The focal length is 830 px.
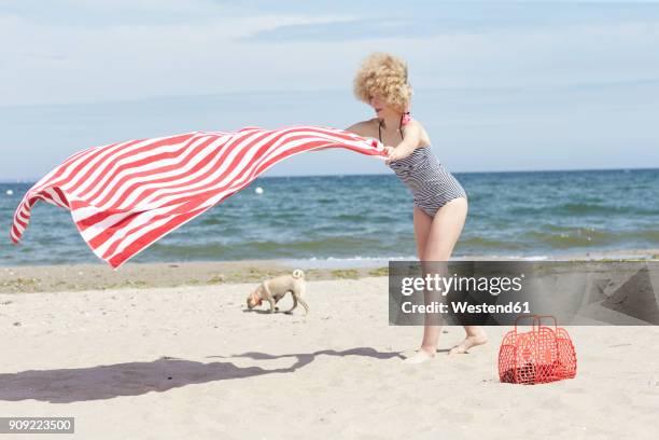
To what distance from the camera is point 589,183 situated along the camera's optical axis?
2276 inches

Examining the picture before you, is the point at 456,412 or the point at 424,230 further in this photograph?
the point at 424,230

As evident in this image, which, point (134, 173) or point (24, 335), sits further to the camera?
point (24, 335)

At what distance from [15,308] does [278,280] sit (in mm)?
3278

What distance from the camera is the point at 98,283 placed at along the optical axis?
1312 centimetres

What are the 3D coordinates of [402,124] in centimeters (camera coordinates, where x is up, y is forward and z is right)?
(67, 586, 51)

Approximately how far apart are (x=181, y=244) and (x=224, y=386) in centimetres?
1430

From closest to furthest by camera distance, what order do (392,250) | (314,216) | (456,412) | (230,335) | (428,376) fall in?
1. (456,412)
2. (428,376)
3. (230,335)
4. (392,250)
5. (314,216)

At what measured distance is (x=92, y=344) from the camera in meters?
7.64

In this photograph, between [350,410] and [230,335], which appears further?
[230,335]

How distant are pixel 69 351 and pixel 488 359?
367cm

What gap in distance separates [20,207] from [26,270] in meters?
10.4

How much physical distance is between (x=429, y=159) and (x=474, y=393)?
1.71 metres

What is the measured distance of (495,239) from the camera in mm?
20453

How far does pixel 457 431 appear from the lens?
182 inches

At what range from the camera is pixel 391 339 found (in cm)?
754

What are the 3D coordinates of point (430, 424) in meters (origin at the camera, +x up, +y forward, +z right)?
(-1.18, 4.77, 0.58)

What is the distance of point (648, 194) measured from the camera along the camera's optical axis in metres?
40.1

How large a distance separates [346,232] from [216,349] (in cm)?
1643

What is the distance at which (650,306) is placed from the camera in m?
8.27

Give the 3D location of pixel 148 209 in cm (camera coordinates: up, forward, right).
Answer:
(7, 527, -116)

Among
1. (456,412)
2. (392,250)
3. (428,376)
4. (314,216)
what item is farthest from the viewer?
(314,216)

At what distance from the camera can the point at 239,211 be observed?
103 feet
